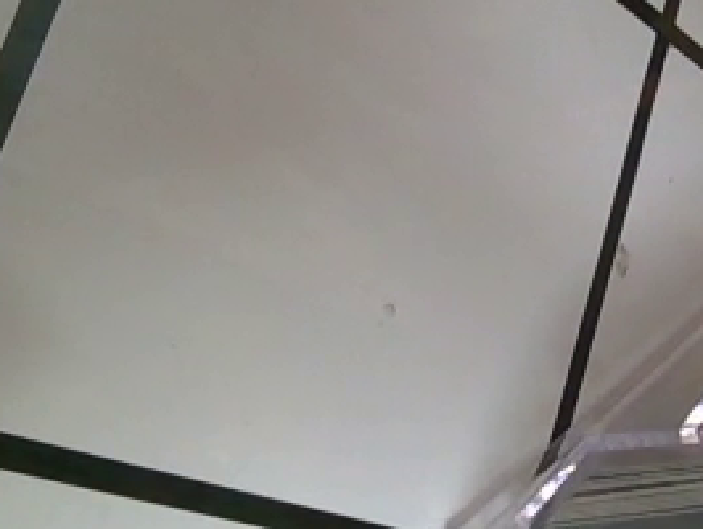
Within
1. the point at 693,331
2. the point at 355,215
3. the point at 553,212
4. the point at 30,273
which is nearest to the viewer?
the point at 30,273

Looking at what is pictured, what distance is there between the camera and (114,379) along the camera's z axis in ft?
0.431

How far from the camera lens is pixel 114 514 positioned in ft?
0.431

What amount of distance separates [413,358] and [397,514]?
2.3 centimetres

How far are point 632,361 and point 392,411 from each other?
2.09 inches

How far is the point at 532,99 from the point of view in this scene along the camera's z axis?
0.553 ft

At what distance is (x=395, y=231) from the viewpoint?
15.4 centimetres

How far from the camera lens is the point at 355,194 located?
0.492 ft

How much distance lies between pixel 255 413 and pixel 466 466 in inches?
1.51

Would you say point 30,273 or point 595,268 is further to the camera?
point 595,268

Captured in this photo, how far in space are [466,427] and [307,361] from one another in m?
0.031

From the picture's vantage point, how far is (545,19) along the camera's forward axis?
170 mm

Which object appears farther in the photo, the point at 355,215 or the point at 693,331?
the point at 693,331

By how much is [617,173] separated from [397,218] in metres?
0.048

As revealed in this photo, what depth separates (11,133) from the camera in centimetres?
12.4

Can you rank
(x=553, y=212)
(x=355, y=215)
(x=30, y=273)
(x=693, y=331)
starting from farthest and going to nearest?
(x=693, y=331)
(x=553, y=212)
(x=355, y=215)
(x=30, y=273)

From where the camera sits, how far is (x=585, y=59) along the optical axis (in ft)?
0.575

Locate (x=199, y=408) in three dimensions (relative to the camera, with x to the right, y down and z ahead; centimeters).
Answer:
(-1.9, 1.8, 13.7)

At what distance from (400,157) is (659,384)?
2.76 inches

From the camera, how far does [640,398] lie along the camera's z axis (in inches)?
7.26

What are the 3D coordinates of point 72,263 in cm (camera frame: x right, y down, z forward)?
(-3.2, 0.0, 12.8)

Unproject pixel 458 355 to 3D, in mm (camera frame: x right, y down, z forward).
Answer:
(17, 14, 161)
